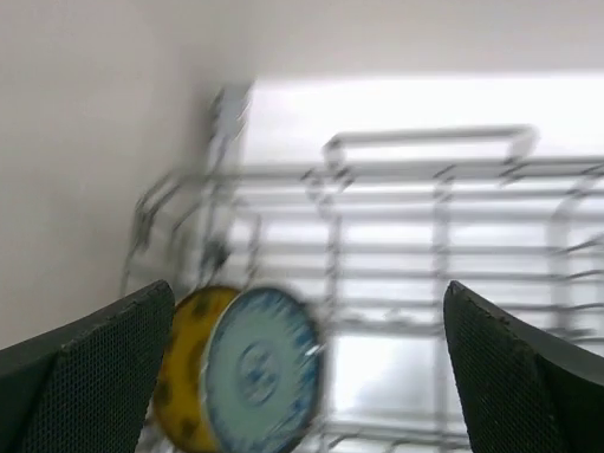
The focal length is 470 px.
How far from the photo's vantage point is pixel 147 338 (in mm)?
126

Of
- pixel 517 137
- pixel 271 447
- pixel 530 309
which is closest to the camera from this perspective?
pixel 271 447

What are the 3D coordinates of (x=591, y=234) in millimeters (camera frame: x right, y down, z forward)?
(295, 8, 456)

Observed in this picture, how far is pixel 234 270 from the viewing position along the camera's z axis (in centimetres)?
51.8

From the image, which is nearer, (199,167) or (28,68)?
(28,68)

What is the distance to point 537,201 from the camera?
1.570 feet

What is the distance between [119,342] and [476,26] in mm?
473

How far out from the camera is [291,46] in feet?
1.71

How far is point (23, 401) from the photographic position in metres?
0.07

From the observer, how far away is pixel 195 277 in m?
0.52

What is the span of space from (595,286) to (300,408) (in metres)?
0.31

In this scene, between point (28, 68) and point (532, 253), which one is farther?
point (532, 253)

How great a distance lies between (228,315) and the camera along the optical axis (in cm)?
37.2

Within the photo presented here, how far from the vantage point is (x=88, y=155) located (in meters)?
0.40

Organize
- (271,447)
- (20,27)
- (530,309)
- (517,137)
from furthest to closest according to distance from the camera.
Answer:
(517,137) → (530,309) → (271,447) → (20,27)

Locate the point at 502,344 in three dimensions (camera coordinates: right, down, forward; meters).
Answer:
(0.042, 0.025, 0.095)

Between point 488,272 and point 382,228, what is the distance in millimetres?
119

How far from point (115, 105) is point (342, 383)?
342 mm

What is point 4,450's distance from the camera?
2.81 inches

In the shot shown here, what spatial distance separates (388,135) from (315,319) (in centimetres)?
23.1

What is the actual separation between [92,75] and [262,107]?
22.3 centimetres

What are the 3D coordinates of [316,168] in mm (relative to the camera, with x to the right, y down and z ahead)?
(17, -67, 540)
